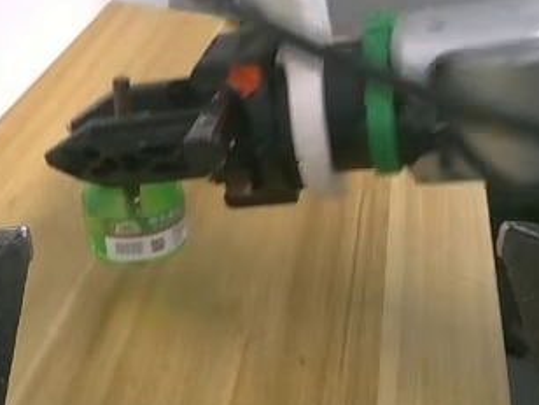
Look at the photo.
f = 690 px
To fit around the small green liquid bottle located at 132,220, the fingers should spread 4.0 cm.
